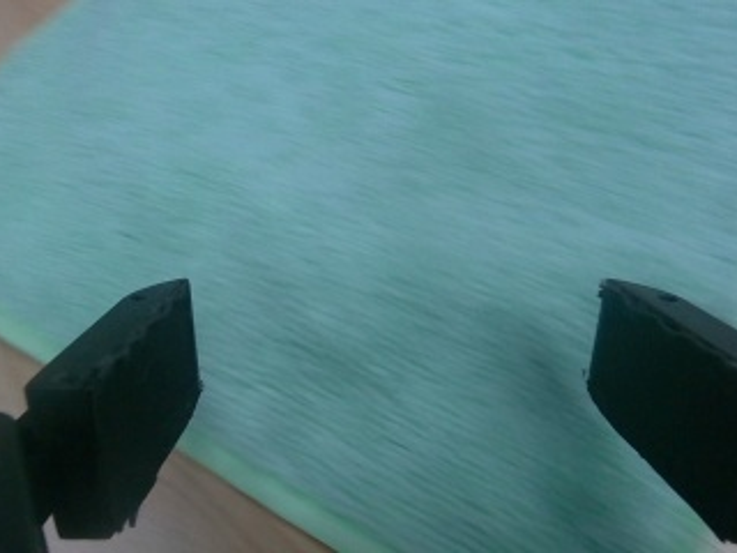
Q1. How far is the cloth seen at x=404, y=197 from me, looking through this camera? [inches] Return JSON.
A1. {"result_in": 5.7}

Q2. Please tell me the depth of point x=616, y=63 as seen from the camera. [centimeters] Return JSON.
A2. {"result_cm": 16.4}

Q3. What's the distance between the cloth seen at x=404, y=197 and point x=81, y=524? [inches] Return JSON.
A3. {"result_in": 4.3}

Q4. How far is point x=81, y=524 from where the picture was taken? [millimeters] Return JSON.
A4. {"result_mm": 64}

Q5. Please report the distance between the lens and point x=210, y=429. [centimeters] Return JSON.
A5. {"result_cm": 11.9}

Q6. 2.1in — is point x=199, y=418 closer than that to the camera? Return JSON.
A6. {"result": false}

